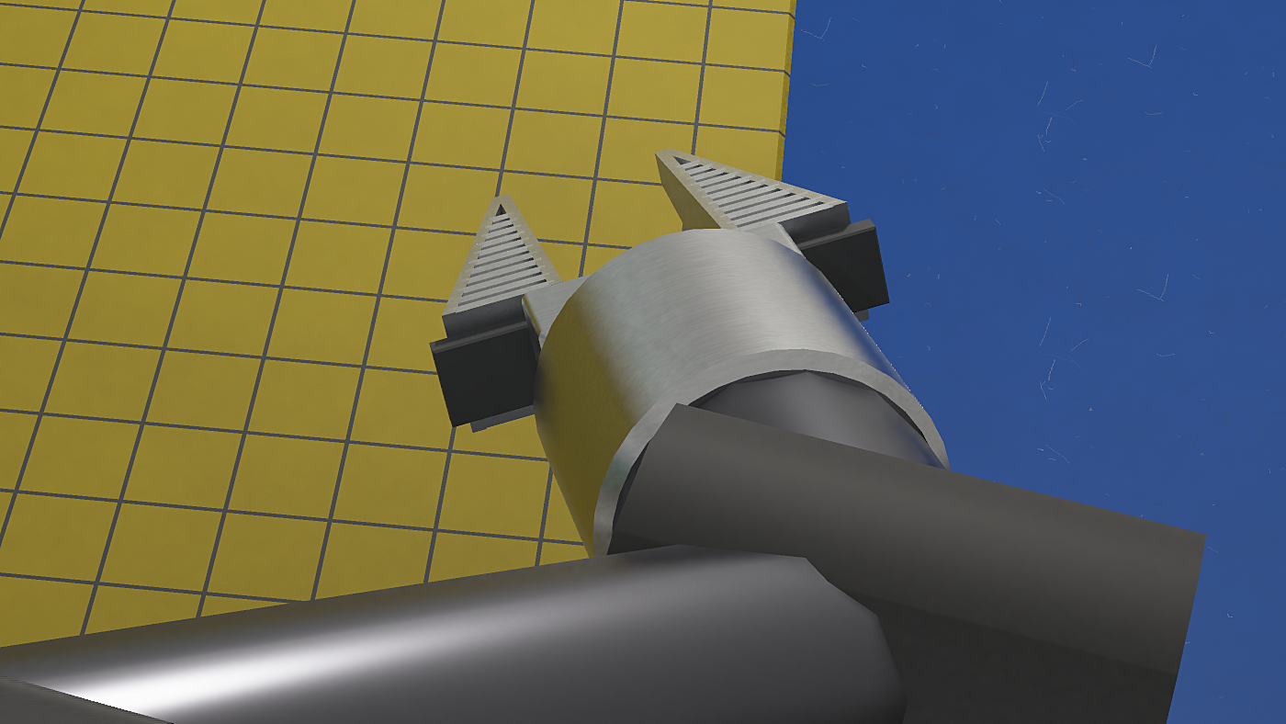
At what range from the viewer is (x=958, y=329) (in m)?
1.811

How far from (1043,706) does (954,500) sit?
4.2cm

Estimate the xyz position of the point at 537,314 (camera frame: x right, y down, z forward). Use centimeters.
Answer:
(-2.3, -1.0, 61.2)

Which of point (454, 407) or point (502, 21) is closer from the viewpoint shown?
point (454, 407)

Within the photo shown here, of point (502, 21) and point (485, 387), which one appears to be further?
point (502, 21)

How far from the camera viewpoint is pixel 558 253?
0.826 m

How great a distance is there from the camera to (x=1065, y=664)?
0.440 m

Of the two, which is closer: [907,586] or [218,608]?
[907,586]

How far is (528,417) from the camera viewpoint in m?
0.781

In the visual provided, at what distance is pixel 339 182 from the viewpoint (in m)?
0.843

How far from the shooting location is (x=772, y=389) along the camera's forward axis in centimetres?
52.8

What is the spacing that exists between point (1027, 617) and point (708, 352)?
0.374 ft

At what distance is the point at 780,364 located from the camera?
1.750ft

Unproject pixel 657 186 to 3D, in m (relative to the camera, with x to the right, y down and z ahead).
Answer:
(0.004, -0.053, 0.847)

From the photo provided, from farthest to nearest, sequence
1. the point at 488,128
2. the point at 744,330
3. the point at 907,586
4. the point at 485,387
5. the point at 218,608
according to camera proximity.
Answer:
1. the point at 488,128
2. the point at 218,608
3. the point at 485,387
4. the point at 744,330
5. the point at 907,586

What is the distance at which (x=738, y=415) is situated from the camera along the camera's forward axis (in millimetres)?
521

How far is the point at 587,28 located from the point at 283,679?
0.539 m

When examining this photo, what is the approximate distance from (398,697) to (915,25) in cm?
167.4

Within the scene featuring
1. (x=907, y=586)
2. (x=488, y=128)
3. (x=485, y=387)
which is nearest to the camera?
(x=907, y=586)

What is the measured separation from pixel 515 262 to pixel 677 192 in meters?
0.060

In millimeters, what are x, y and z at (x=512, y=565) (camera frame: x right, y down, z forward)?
(-35, 54, 745)

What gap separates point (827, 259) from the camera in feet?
2.104

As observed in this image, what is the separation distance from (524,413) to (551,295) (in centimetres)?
3.9
